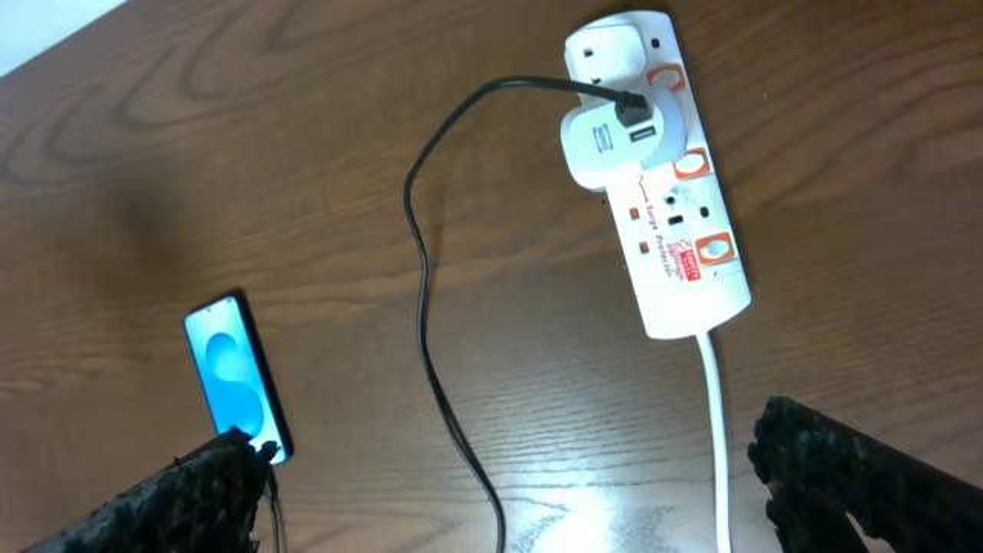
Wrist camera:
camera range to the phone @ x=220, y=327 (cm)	45.5
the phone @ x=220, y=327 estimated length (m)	0.140
